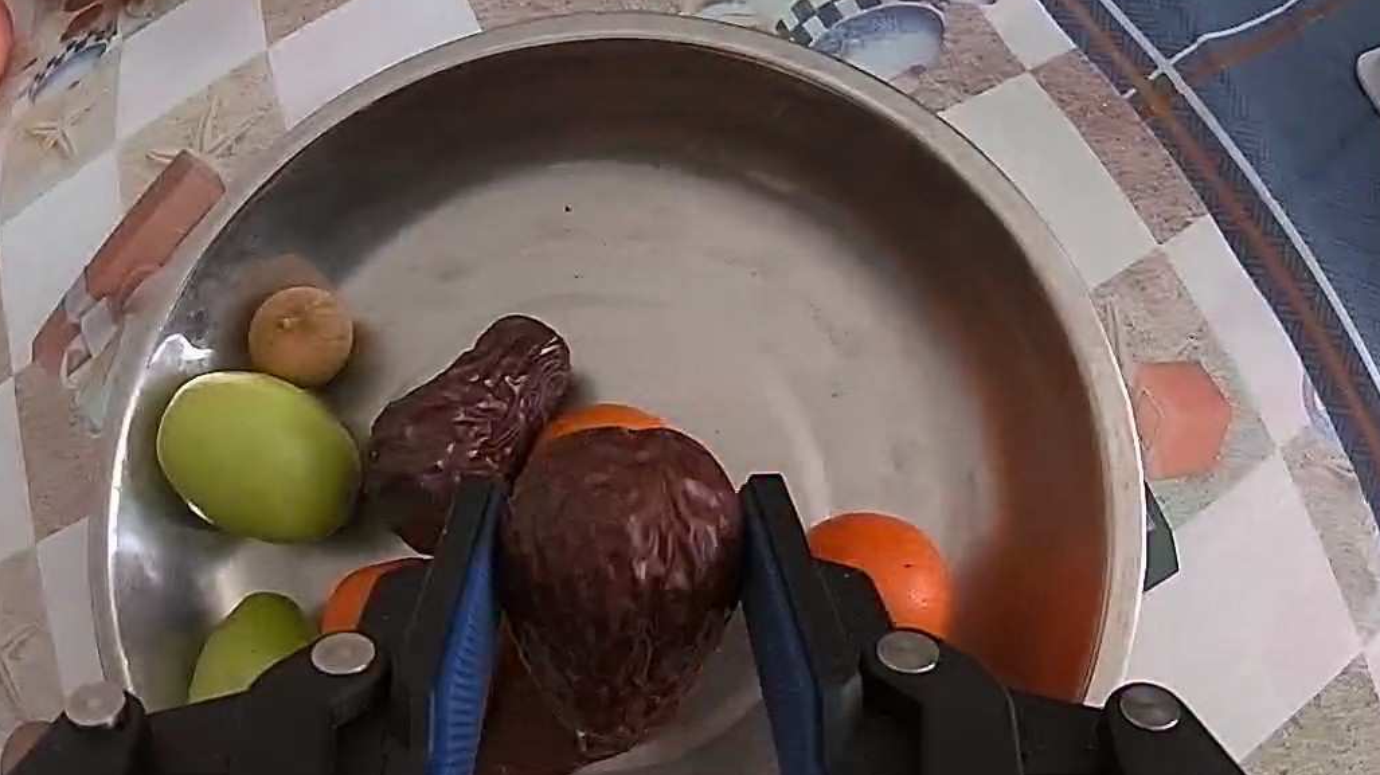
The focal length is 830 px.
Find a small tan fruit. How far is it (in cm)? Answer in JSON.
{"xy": [298, 331], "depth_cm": 18.5}
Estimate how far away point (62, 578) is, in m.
0.20
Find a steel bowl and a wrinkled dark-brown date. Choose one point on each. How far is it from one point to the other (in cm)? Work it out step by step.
Steel bowl: at (769, 253), depth ~ 19.1 cm
Wrinkled dark-brown date: at (479, 417), depth ~ 15.7 cm
Difference in the image plane ~ 7.1 cm
Depth difference = 19.1 - 15.7 = 3.4 cm
Straight-line distance = sqrt(difference in the image plane**2 + depth difference**2) = sqrt(7.1**2 + 3.4**2) = 7.9 cm
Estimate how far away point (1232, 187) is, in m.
0.17
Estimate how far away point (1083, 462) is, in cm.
13.6
